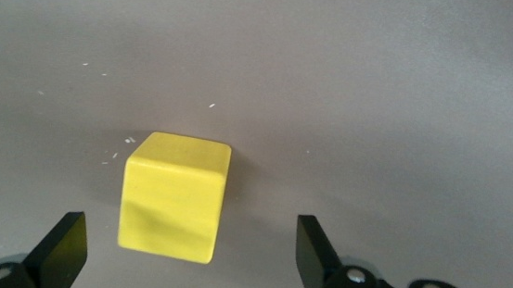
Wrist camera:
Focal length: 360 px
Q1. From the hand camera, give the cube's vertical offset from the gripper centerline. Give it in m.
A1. Up 0.009 meters

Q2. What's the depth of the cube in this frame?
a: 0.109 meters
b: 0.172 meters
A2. b

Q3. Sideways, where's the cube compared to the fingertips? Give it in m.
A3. Left 0.010 meters

